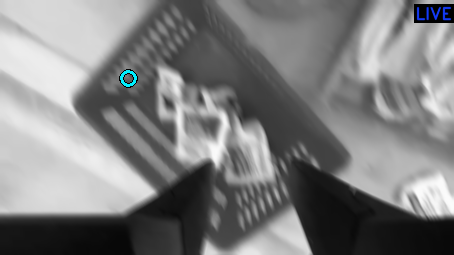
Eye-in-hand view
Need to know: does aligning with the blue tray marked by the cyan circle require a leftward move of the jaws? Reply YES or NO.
YES.

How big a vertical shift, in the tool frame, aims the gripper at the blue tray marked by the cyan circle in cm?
3.2cm up.

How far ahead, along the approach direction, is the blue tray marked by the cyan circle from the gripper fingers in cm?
Roughly 7.1cm.

